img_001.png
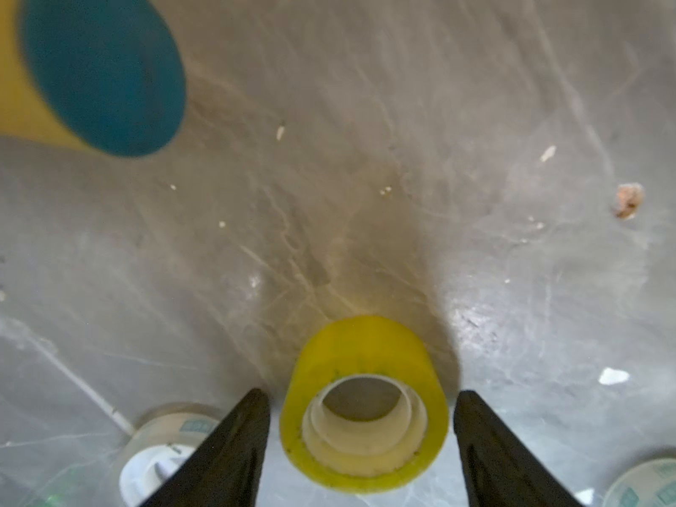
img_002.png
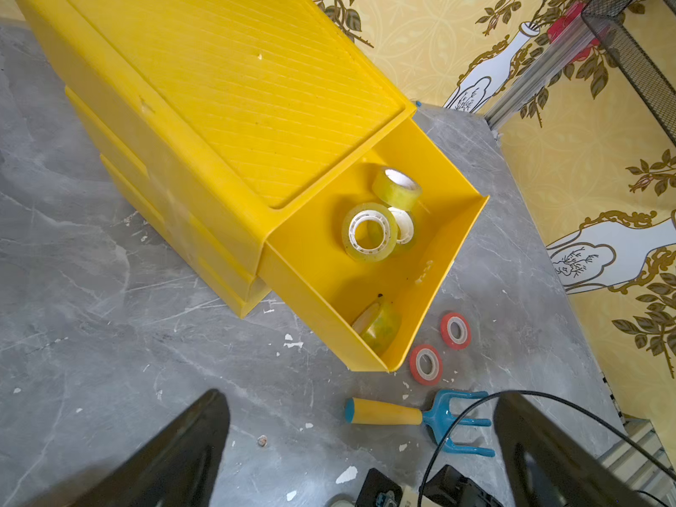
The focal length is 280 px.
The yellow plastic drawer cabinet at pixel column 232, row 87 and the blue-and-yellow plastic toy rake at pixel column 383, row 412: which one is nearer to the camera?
The yellow plastic drawer cabinet
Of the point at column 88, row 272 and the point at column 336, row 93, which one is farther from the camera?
The point at column 88, row 272
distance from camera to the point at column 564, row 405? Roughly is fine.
47 cm
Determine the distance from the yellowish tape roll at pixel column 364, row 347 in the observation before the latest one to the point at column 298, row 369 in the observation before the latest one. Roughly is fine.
2 cm
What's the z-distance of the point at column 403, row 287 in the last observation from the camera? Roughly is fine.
26 cm
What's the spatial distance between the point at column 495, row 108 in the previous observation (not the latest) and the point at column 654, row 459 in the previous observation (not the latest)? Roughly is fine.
14 cm
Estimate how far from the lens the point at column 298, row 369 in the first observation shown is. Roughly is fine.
9 cm
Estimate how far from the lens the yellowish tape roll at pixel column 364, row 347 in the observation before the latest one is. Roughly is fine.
8 cm
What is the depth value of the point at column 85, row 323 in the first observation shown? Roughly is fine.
10 cm
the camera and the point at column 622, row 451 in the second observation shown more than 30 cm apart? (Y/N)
Y
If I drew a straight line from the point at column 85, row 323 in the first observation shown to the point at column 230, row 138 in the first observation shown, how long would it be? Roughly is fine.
8 cm
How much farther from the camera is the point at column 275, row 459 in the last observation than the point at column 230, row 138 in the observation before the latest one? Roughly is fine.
23 cm
